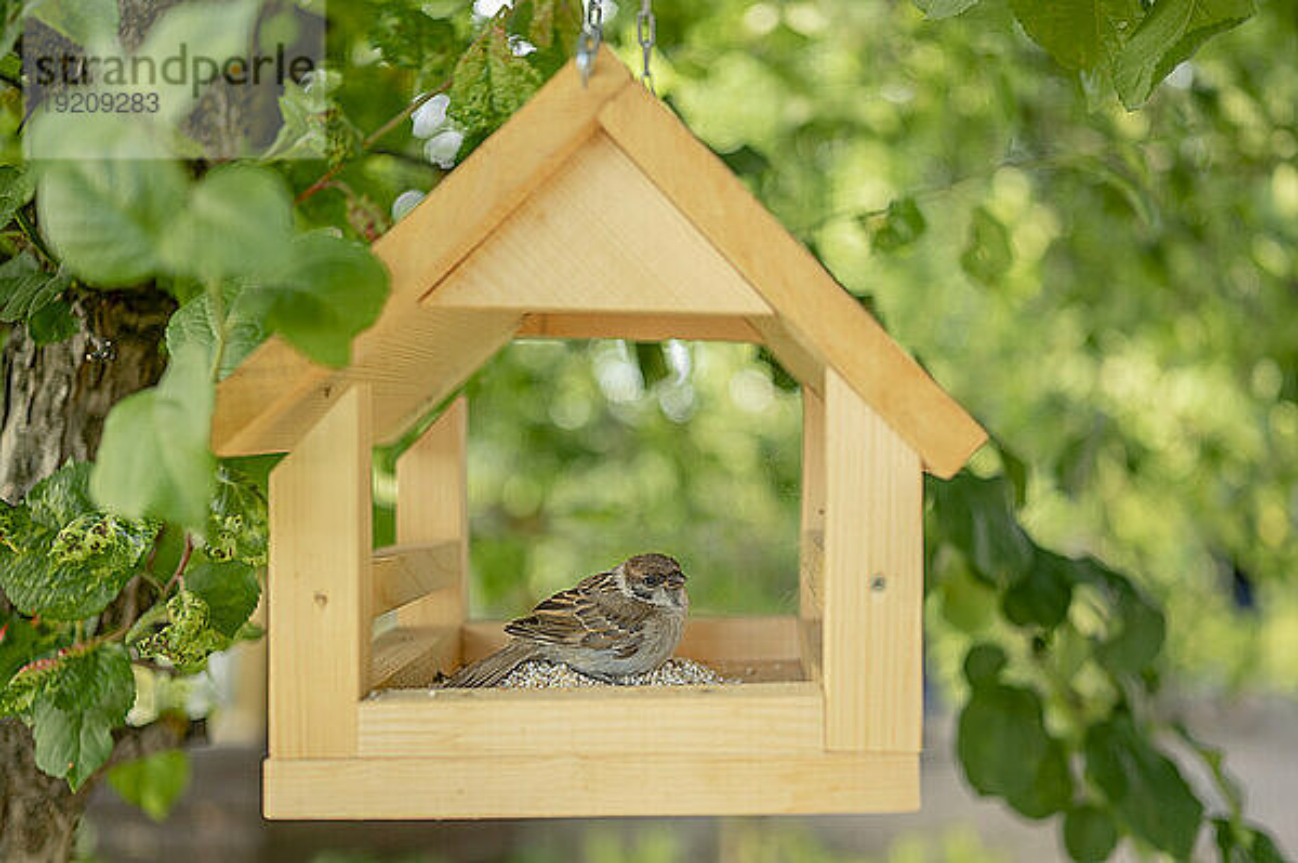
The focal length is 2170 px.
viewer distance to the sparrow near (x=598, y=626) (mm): 1101
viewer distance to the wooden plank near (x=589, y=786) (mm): 970
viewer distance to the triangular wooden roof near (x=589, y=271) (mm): 983
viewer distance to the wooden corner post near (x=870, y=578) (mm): 990
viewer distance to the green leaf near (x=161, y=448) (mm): 789
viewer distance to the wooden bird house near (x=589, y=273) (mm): 983
